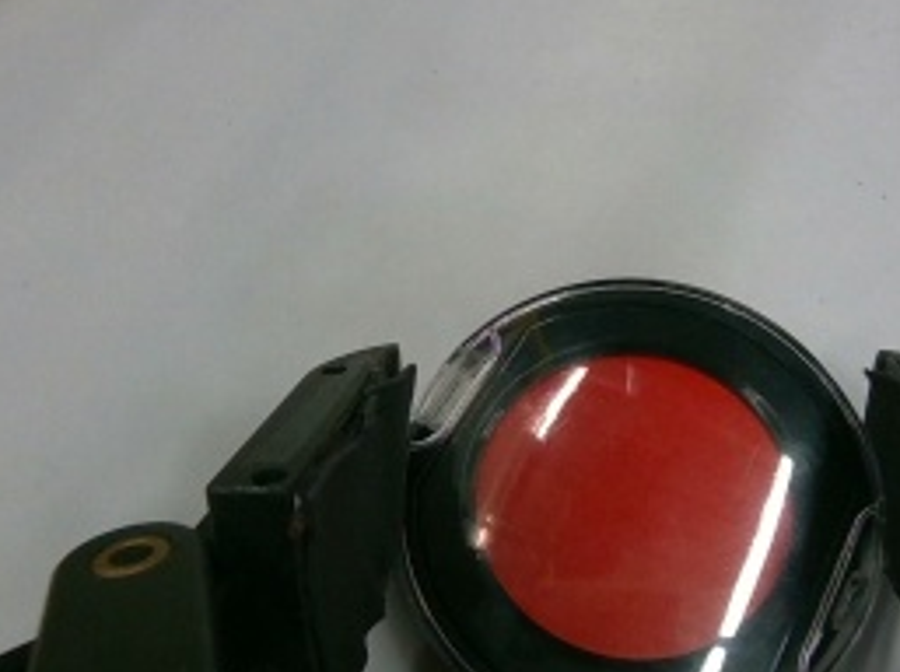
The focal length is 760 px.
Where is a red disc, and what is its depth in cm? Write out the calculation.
Position in the image: (632, 474)
Endpoints: (492, 435), (777, 578)
Apparent size = √((777 - 492)² + (578 - 435)²) = 319 px
True size ≈ 3.7 cm
Distance = focal length · true size / apparent size = 760 · 3.7 / 319 = 8.8 cm
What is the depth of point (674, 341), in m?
0.10
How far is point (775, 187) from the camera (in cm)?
12.9
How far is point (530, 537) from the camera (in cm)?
8.6
